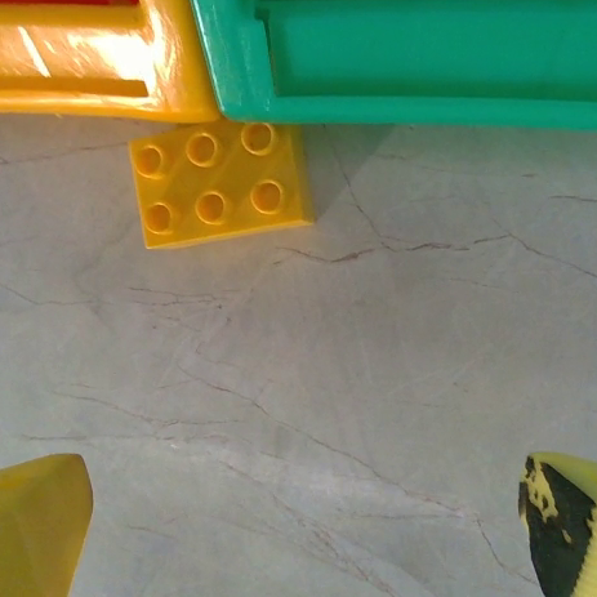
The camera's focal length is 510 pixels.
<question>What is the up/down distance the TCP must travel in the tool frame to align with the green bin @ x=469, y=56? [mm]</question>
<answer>70 millimeters up</answer>
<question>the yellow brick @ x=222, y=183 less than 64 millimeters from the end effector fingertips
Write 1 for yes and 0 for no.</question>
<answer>0</answer>
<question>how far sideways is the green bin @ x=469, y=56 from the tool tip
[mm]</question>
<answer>35 millimeters to the right</answer>
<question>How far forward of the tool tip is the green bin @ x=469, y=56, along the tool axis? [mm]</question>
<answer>49 millimeters</answer>
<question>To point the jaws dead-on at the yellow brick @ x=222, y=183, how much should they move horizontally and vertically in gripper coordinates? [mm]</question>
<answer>22 millimeters to the left / 37 millimeters up</answer>
